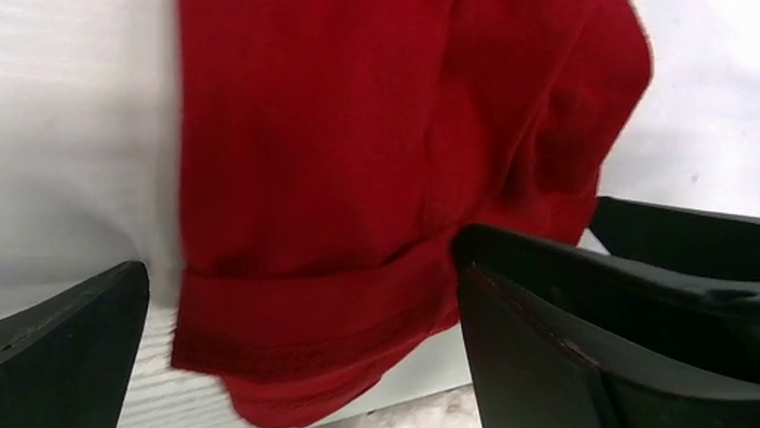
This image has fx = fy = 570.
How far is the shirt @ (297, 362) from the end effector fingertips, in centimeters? 2.5
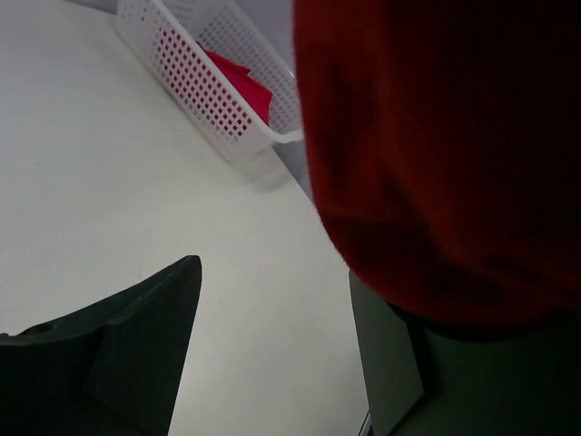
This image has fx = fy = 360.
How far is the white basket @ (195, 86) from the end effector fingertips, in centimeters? 42.6
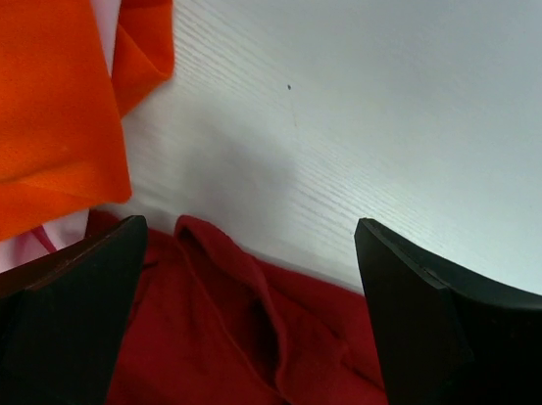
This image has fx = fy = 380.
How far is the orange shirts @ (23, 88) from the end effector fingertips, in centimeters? 8.7
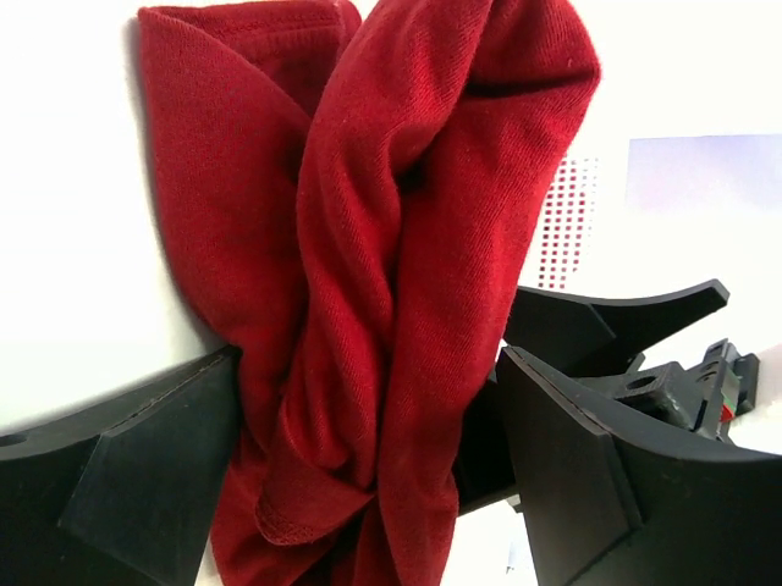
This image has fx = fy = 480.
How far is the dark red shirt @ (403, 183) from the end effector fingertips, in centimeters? 6.0
